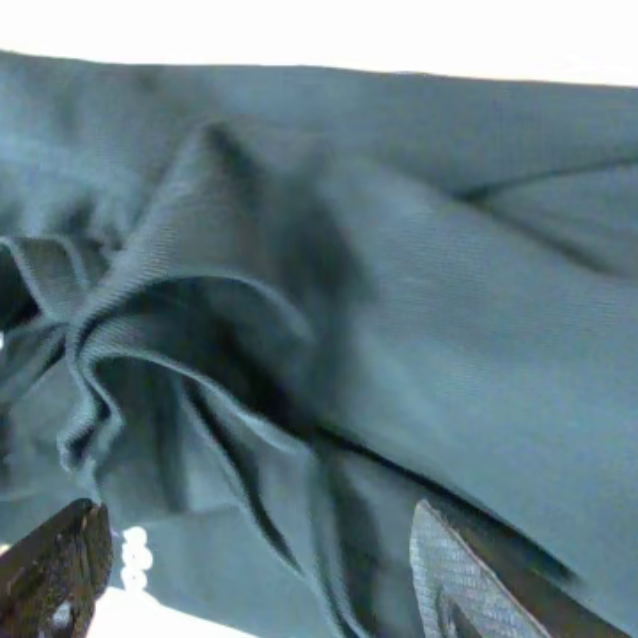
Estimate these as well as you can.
Self-check: in my camera frame, up or down to aim at the black garment @ 362,293? up
Is the black garment @ 362,293 rightward of where the gripper currently is? Write 1 for yes and 0 for no. 1
How far should I advance the hand so its fingertips are level with the black garment @ 362,293 in cm? Number only. 7.5
